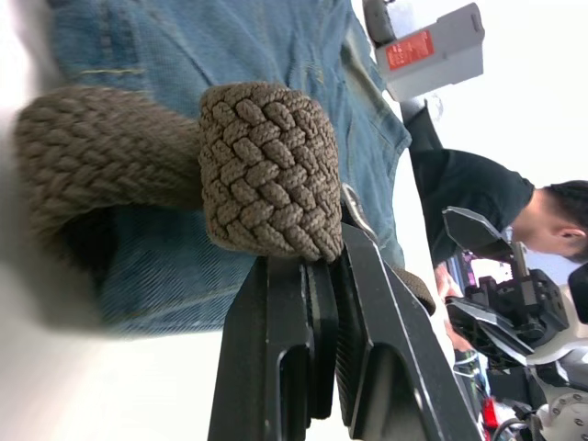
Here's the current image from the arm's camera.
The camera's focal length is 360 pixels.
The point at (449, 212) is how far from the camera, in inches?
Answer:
about 11.7 in
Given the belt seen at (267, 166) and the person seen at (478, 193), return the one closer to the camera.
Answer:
the belt
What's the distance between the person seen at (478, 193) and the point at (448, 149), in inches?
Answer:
about 6.3 in
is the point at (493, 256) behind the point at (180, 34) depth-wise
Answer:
yes
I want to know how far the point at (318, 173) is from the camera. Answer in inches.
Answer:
about 2.8 in
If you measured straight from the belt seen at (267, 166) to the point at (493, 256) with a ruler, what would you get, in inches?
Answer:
about 11.5 in
